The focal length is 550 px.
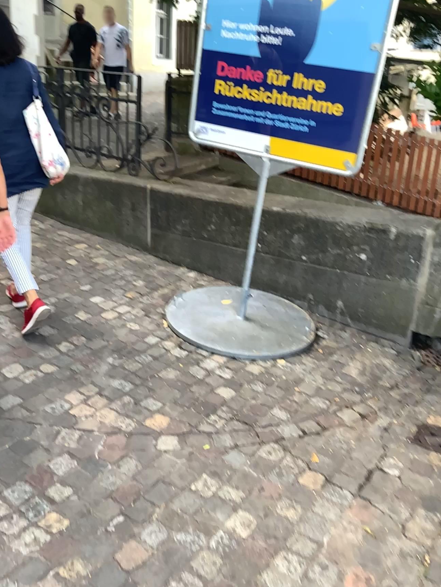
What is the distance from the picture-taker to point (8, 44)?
2726 mm

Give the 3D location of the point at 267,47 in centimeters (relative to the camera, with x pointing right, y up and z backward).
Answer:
(25, 132, -288)

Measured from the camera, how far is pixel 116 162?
4.52 metres

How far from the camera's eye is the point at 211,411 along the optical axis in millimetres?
2543

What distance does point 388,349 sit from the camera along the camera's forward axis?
132 inches

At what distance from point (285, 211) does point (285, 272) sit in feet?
1.40

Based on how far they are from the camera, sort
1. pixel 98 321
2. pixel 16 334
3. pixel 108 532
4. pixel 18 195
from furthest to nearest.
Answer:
pixel 98 321, pixel 16 334, pixel 18 195, pixel 108 532

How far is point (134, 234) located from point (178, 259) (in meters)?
0.46

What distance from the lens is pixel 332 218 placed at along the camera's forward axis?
3.50m

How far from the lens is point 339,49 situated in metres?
2.69

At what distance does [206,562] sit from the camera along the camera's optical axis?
175 cm

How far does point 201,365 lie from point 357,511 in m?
1.16

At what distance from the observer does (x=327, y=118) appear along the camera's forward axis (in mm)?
2825

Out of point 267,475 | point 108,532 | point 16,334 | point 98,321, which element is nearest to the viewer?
point 108,532

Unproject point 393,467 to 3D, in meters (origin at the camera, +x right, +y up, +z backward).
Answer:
(0.71, -0.71, -2.26)

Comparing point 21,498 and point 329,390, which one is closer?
point 21,498

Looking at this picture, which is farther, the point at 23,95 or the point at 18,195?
the point at 23,95

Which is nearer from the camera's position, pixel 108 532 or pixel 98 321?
pixel 108 532

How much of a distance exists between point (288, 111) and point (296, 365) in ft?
4.55

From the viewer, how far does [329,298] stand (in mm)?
3661

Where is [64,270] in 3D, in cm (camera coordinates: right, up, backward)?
(-109, 16, -384)

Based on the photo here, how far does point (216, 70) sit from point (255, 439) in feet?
6.67

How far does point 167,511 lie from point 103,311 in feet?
5.35
